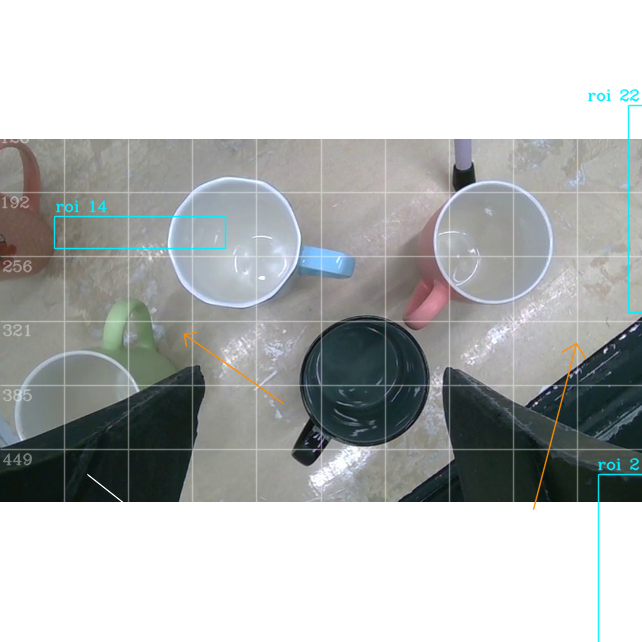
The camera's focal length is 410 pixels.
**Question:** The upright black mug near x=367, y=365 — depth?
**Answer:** 35.9 cm

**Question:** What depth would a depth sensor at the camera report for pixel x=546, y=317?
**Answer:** 36.4 cm

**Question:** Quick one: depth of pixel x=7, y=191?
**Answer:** 37.0 cm

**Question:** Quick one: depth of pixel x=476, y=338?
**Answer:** 36.6 cm

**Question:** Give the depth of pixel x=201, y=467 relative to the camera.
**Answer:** 37.4 cm

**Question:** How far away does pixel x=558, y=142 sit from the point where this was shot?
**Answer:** 36.0 cm

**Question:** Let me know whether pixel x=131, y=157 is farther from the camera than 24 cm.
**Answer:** Yes

